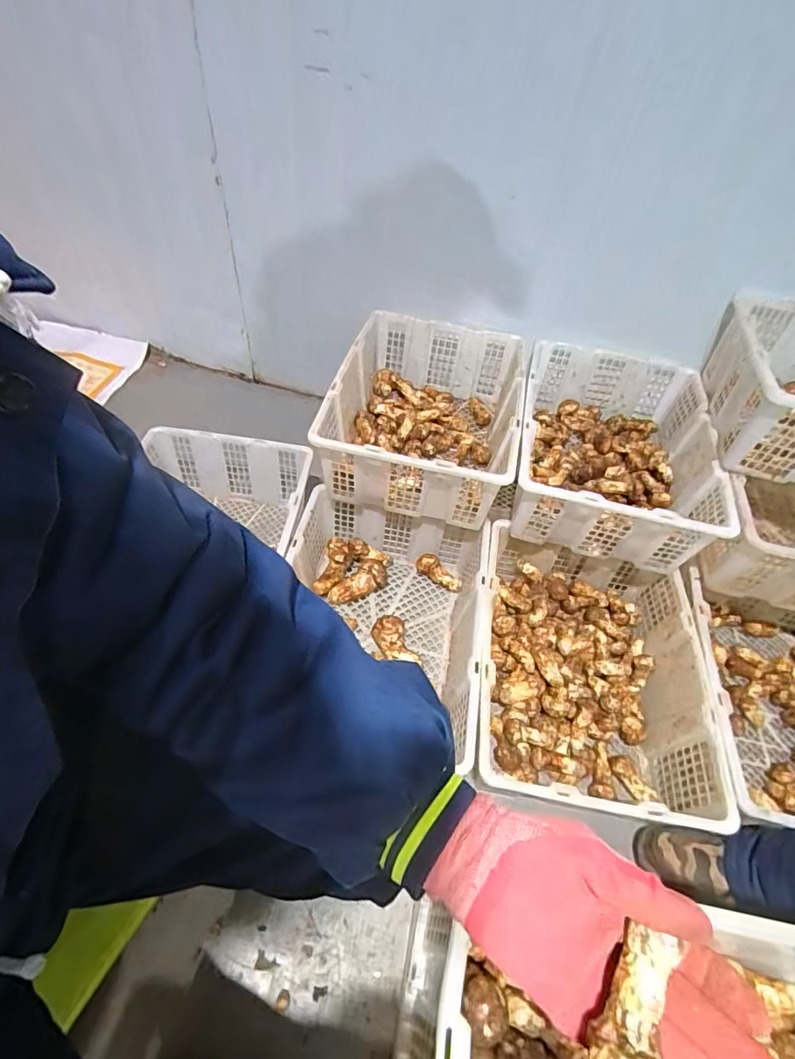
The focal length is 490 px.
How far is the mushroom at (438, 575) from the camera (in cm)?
100.3
